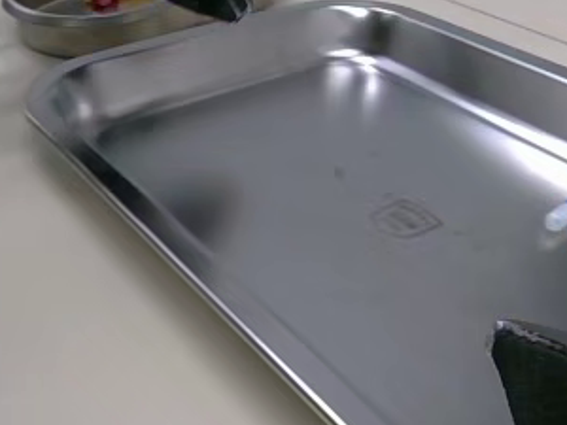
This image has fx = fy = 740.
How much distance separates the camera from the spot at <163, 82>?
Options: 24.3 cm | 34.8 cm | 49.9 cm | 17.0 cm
34.8 cm
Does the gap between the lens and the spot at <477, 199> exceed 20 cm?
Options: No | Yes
Yes
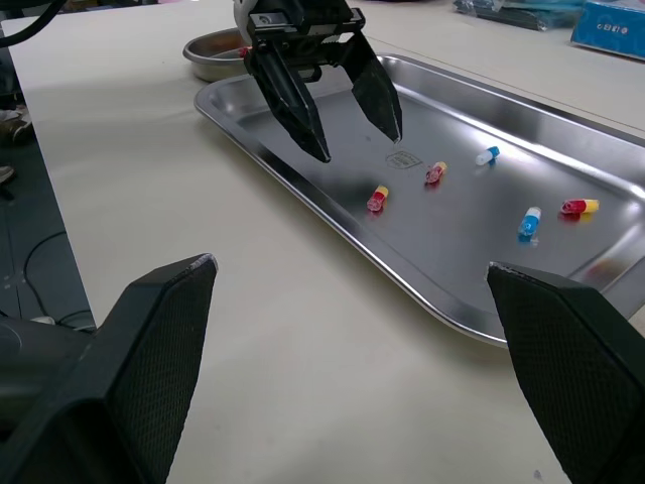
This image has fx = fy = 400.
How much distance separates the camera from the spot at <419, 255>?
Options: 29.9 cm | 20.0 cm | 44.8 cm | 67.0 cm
20.0 cm
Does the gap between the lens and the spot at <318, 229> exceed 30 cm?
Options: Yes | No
No
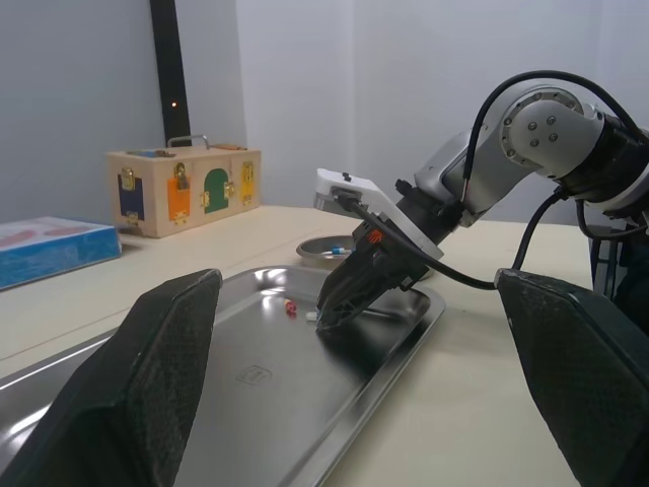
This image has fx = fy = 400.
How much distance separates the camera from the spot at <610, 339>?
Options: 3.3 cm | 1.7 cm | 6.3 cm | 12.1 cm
6.3 cm
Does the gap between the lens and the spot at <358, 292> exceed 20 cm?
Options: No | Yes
Yes
